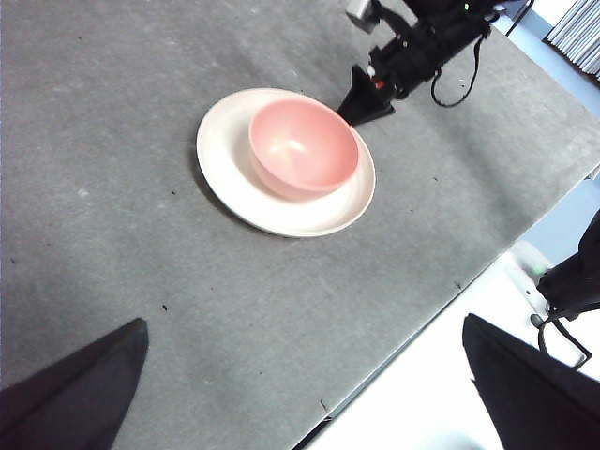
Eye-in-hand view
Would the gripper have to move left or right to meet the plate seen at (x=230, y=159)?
Left
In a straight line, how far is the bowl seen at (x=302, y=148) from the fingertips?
Roughly 15.6 in
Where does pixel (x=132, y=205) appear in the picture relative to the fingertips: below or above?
Above
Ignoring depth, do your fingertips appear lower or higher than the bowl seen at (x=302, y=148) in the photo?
Lower
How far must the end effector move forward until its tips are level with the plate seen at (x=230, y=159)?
Roughly 14.1 in
